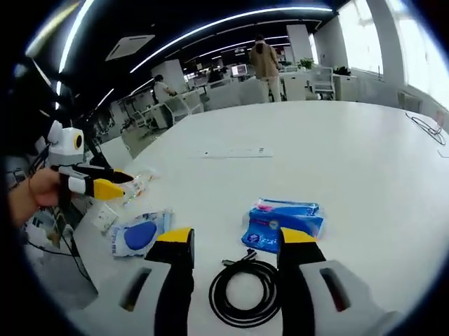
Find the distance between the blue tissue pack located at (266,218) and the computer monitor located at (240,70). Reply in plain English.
roughly 351.1 cm

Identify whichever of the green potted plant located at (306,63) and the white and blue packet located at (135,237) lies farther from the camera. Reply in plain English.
The green potted plant, by depth.

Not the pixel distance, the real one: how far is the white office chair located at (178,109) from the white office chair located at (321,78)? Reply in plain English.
The distance is about 284.5 cm.

